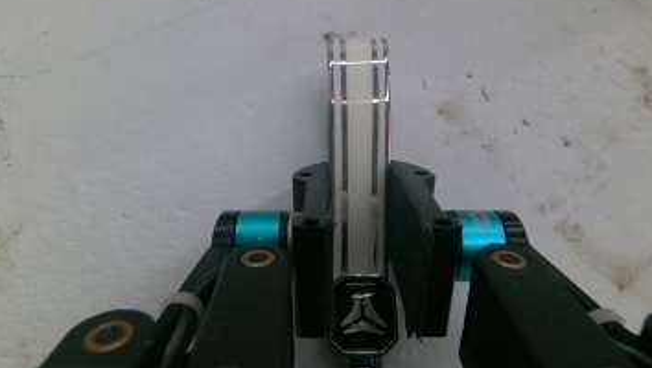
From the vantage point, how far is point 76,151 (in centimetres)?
12.3

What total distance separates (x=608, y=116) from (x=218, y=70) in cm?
13.6

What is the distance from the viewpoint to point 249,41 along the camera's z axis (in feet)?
0.487

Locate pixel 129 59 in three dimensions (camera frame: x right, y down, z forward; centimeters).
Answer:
(-7.0, -4.4, 14.2)

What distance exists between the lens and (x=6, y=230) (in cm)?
11.0

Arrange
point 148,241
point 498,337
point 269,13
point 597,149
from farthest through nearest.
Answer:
point 269,13, point 597,149, point 148,241, point 498,337

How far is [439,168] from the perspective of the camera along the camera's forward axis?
12.4 cm

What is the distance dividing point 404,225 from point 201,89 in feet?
0.288

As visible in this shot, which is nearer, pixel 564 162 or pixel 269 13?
pixel 564 162

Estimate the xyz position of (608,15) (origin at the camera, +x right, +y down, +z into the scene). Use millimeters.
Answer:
(115, -68, 163)

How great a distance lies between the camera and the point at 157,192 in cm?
11.7

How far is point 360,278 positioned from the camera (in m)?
0.091

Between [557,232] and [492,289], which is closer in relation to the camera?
[492,289]

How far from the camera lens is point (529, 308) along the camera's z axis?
0.060 meters

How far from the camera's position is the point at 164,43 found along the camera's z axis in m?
0.147

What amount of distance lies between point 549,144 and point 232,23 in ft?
0.396

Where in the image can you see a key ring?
(358, 170)
